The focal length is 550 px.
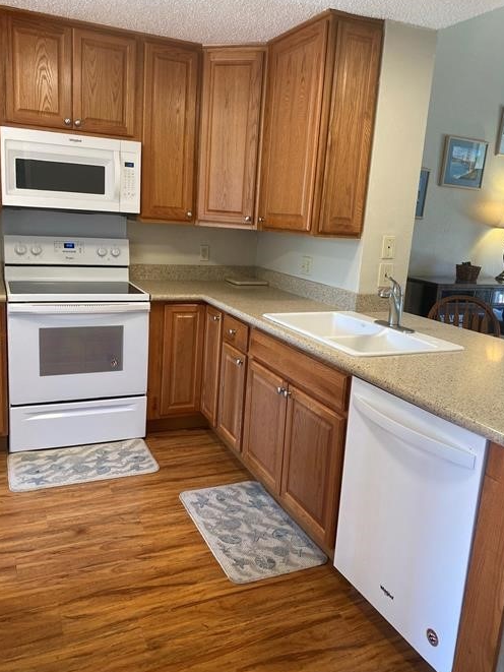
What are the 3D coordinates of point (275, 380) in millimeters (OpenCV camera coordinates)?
(104, 194, 2379)

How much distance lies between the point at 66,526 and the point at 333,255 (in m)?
1.83

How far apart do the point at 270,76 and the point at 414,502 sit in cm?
234

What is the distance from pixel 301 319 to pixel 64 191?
1.46 meters

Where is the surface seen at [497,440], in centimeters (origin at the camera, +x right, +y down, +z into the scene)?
(57, 24, 127)

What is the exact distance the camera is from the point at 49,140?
2.86m

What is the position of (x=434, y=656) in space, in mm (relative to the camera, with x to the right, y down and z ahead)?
(508, 890, 1526)

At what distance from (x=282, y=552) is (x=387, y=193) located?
1.72 meters

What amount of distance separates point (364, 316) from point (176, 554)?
1352 mm

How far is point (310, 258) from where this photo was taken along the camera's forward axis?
3130 millimetres

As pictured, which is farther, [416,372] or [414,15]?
[414,15]

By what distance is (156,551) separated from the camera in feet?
7.20

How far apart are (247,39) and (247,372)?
1772 millimetres

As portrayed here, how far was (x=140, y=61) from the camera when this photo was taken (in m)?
3.00

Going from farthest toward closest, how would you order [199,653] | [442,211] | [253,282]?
[442,211] > [253,282] > [199,653]

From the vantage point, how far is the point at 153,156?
10.3ft

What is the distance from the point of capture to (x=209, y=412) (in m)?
3.17

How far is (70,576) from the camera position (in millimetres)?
2016

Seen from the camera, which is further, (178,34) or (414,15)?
(178,34)

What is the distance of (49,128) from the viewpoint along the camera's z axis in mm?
2882

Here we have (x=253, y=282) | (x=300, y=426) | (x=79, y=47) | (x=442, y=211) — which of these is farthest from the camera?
(x=442, y=211)

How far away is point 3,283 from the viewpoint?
3.09 metres

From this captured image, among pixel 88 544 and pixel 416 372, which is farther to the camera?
pixel 88 544
